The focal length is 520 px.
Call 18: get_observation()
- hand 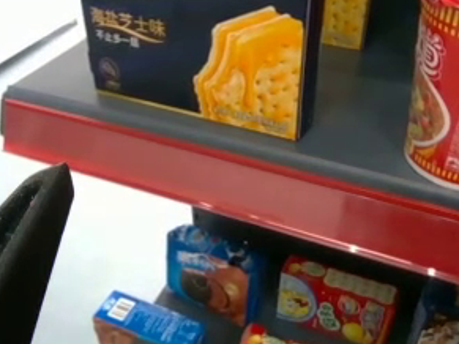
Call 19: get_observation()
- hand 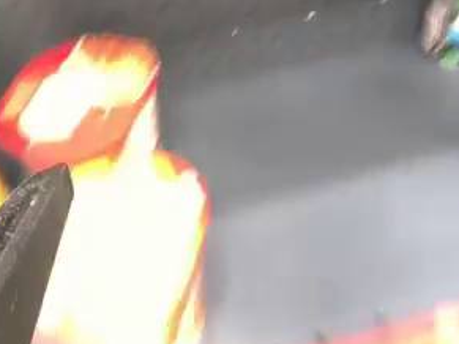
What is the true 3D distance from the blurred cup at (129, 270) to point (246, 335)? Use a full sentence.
As the crow flies, the blurred cup at (129, 270) to point (246, 335) is 9.8 centimeters.

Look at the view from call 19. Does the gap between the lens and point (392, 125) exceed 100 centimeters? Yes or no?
no

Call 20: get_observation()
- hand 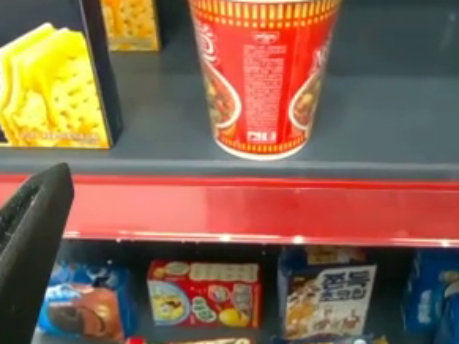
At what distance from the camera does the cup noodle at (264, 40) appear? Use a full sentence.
The camera depth at the cup noodle at (264, 40) is 25.2 centimeters.

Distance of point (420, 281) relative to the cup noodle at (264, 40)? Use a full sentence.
The direct distance between the cup noodle at (264, 40) and point (420, 281) works out to 44.9 centimeters.

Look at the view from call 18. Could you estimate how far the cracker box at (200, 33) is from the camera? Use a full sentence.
The camera depth at the cracker box at (200, 33) is 28.9 centimeters.

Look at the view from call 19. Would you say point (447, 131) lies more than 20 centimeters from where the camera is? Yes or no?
yes

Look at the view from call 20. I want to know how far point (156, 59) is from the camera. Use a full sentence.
From where the picture was taken, point (156, 59) is about 40.1 centimeters away.

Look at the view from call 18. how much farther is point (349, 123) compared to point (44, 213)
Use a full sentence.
From the viewpoint, point (349, 123) is farther than point (44, 213) by approximately 20.6 centimeters.

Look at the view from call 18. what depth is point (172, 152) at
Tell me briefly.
The camera sees point (172, 152) at a depth of 31.2 centimeters.

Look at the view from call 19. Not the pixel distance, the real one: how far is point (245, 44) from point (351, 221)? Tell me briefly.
The distance of point (245, 44) from point (351, 221) is about 20.3 centimeters.

